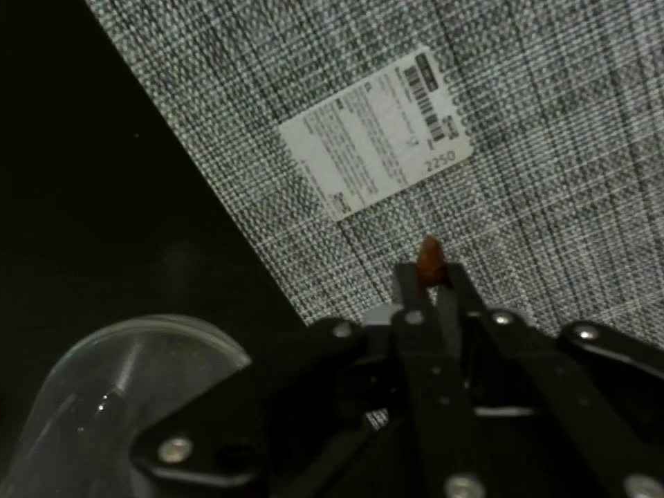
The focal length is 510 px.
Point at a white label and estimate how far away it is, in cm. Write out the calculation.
Location: (380, 137)
Opposite edges: (304, 173), (451, 100)
Size in pixels = sqrt((451 - 304)**2 + (173 - 100)**2) = 164 px
Physical size ~ 6.1 cm
Depth = focal length * physical size / size in pixels = 510 * 6.1 / 164 = 19.0 cm
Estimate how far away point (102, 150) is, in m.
0.193
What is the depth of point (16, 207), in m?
0.203
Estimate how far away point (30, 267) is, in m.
0.217
